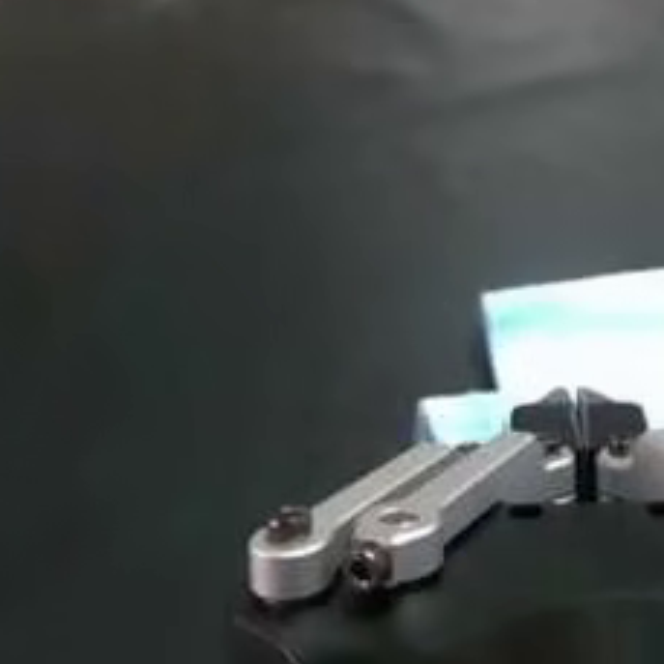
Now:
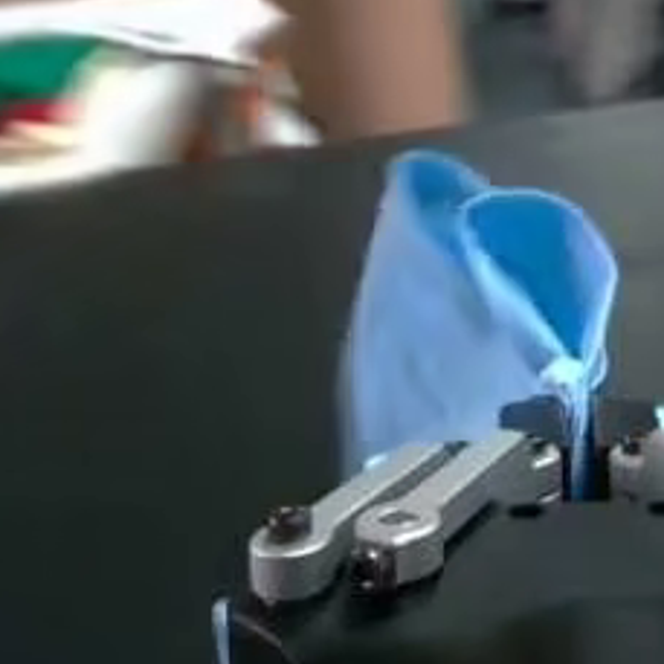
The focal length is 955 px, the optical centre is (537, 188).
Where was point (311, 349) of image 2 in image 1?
[249, 199]
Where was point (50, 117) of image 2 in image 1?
out of view
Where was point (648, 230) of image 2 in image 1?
[603, 41]
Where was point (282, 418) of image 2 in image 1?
[228, 283]
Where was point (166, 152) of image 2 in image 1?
out of view
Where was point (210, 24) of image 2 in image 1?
out of view
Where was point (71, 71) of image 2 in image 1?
out of view
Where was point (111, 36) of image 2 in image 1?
out of view
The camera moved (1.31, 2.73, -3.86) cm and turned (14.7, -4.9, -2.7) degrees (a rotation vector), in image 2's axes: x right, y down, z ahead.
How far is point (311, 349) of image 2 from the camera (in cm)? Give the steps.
Match in image 1: (249, 199)
Lens distortion: small
With the camera's turn undone = (249, 199) rotated by (-14.7, 4.9, 2.7) degrees = (322, 435)
Disparity in y = 435 − 349 = 86 px
Pixels from centre = 435 − 188 = 247 px
Depth = (focal length × move down − pixels from centre × move ahead) / disparity = (955 × 2.73 − 247 × (-3.86)) / 86 = (2607.15 − (-953.42)) / 86 = 3560.57 / 86 = 41.4 cm
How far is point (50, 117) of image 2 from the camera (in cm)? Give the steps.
Match in image 1: out of view, so can't triangulate
Depth ≈ 67.4 cm
